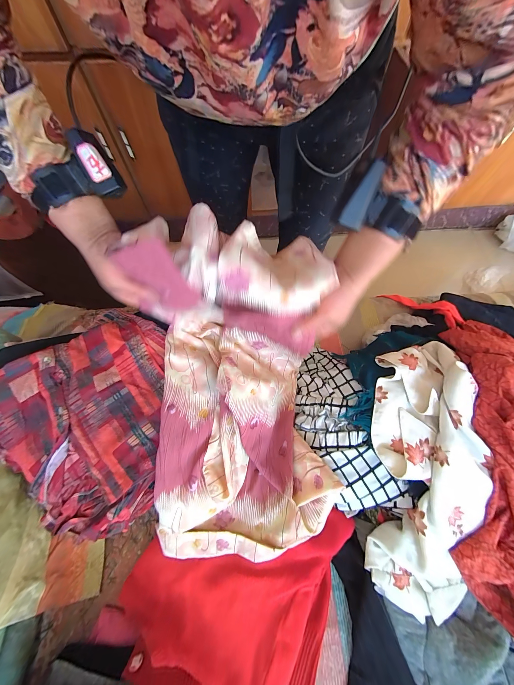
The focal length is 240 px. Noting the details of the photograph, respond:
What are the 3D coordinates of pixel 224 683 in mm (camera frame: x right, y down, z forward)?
(-41, 436, 309)

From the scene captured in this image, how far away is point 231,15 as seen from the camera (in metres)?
0.162

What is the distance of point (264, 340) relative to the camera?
1.410 ft

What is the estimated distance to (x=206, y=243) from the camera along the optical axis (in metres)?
0.306

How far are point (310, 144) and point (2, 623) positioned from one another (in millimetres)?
824

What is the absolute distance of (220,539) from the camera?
359mm

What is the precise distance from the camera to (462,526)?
32.6cm

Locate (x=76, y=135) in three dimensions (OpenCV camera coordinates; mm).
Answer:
(-207, -237, 277)

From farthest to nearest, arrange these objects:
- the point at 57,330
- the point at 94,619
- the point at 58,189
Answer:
the point at 57,330 → the point at 94,619 → the point at 58,189

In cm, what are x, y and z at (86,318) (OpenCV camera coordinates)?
(-40.1, -5.5, 56.9)

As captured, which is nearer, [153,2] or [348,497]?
[153,2]

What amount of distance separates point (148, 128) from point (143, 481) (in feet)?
3.311

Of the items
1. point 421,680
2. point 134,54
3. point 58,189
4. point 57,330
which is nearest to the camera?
point 134,54

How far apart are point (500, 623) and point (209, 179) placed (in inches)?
33.67

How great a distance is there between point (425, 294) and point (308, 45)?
1.355 m

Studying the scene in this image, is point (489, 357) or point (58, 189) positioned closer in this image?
point (58, 189)

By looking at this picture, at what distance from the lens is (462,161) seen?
9.76 inches

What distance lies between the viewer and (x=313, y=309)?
32.3 cm

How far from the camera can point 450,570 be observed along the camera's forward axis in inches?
12.99

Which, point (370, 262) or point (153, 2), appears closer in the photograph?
point (153, 2)

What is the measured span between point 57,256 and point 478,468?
3.369 feet

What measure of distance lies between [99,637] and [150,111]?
1220 millimetres

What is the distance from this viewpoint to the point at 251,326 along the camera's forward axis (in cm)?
38.2
